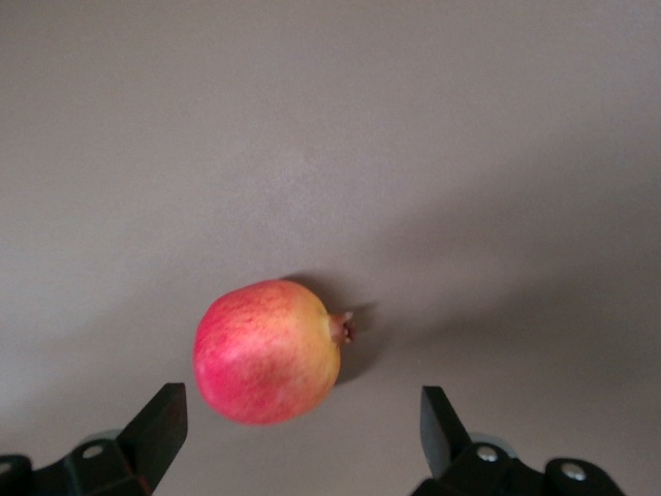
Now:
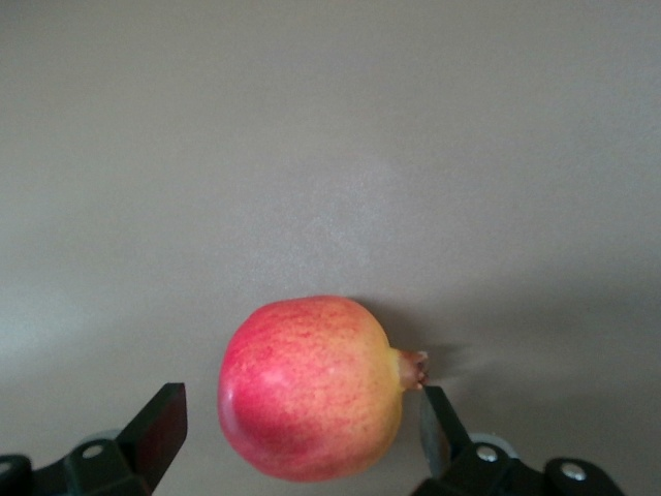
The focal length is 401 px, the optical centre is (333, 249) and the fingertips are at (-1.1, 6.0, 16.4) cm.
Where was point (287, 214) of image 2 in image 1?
[228, 213]
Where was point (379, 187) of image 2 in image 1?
[300, 179]
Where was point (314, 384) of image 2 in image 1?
[260, 356]
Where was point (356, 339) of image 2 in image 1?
[289, 316]
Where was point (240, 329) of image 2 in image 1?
[202, 320]
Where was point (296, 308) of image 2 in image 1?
[242, 298]
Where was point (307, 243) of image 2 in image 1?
[249, 235]
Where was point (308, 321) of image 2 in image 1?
[250, 309]
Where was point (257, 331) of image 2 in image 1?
[214, 322]
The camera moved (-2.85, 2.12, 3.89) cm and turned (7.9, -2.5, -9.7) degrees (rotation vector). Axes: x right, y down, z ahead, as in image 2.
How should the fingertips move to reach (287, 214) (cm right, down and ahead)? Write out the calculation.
Match in image 1: (228, 213)
Lens distortion: small
Without the rotation = (228, 213) rotated by (-7.9, 2.5, 9.7) degrees = (250, 253)
Shift in y = 253 − 214 = 39 px
Pixels from centre = 253 − 249 = 4 px
Depth = (focal length × move down − pixels from centre × move ahead) / shift = (401 × 2.12 − 4 × 3.89) / 39 = (850.12 − 15.56) / 39 = 834.56 / 39 = 21.4 cm
Right of the camera = (x − centre x) × depth / focal length = (287 − 333) × 21.4 / 401 = -2.5 cm
Down from the camera = (y − centre y) × depth / focal length = (214 − 249) × 21.4 / 401 = -1.9 cm
Offset = (right, down, depth) − fingertips = (-2.5, -1.9, 21.4) − (-1.1, 6.0, 16.4) = (-1.4, -7.9, 5.0) cm
Between the fingers? no
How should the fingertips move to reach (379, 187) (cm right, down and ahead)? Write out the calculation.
Match in image 1: (300, 179)
Lens distortion: small
Without the rotation = (300, 179) rotated by (-7.9, 2.5, 9.7) degrees = (325, 232)
Shift in x = 325 − 379 = -54 px
Pixels from centre = 325 − 333 = -8 px
Depth = (focal length × move right − pixels from centre × move ahead) / shift = (401 × (-2.85) − (-8) × 3.89) / (-54) = (-1142.85 − (-31.12)) / (-54) = -1111.73 / (-54) = 20.6 cm
Right of the camera = (x − centre x) × depth / focal length = (379 − 333) × 20.6 / 401 = 2.4 cm
Down from the camera = (y − centre y) × depth / focal length = (187 − 249) × 20.6 / 401 = -3.2 cm
Offset = (right, down, depth) − fingertips = (2.4, -3.2, 20.6) − (-1.1, 6.0, 16.4) = (3.5, -9.2, 4.2) cm
Between the fingers? no
